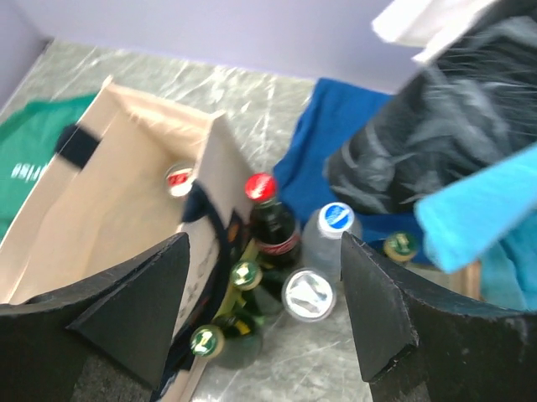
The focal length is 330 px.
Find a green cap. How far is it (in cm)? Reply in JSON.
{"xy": [247, 274], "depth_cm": 31.6}
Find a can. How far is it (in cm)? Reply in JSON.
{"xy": [179, 177], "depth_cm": 42.6}
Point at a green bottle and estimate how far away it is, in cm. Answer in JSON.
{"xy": [236, 332], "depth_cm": 35.6}
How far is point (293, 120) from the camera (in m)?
0.602
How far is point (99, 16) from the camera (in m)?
0.661
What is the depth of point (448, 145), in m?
0.247
